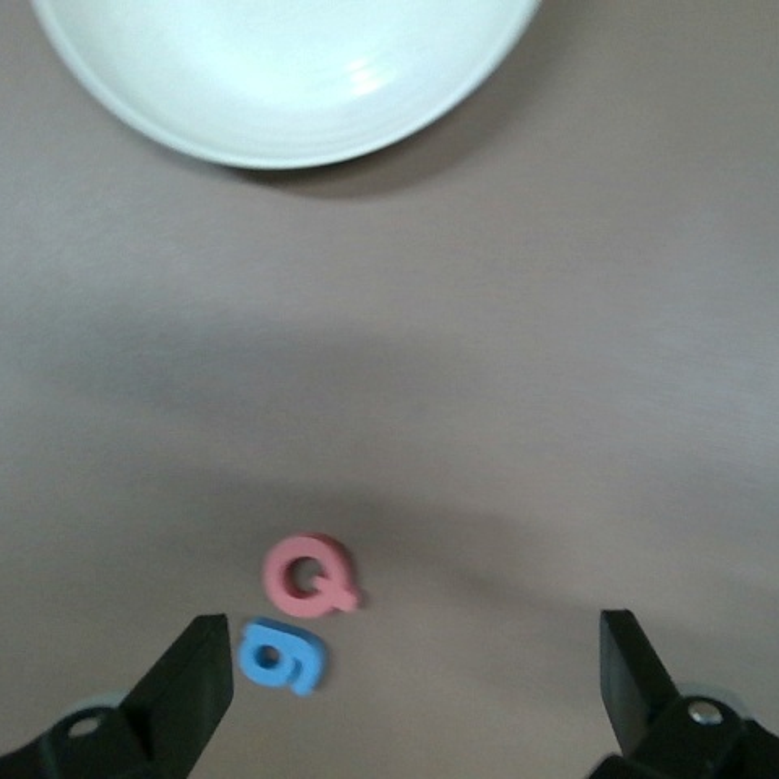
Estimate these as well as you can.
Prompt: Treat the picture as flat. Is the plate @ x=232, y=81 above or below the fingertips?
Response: Above

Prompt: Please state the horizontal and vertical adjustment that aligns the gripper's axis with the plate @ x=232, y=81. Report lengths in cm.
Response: Left: 7.7 centimeters, up: 17.2 centimeters

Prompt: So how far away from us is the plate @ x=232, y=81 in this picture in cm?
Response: About 24.7 centimeters

